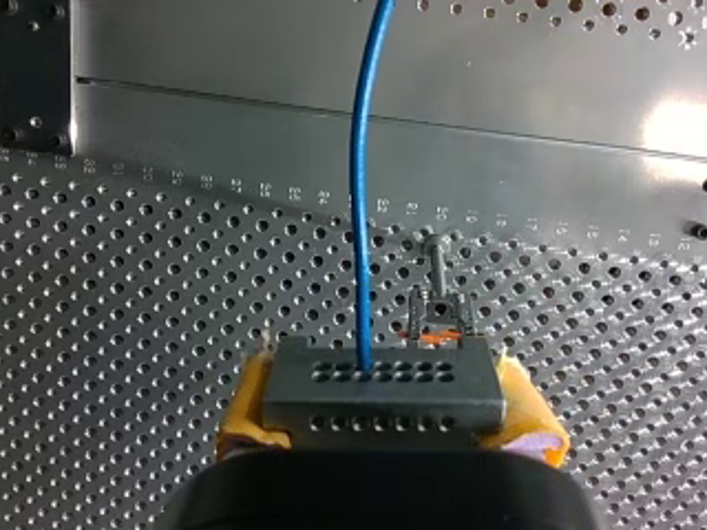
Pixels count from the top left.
pixel (138, 96) depth = 442 mm
depth to pixel (641, 102) = 412 mm
pixel (151, 274) distance from pixel (164, 252) = 20 mm
pixel (639, 458) depth = 478 mm
farther object (pixel (111, 478) | pixel (690, 49)) = pixel (111, 478)
pixel (164, 252) distance to camera = 470 mm
pixel (151, 274) z distance from camera = 476 mm
estimated 3D distance, pixel (641, 102) to pixel (690, 49) = 40 mm
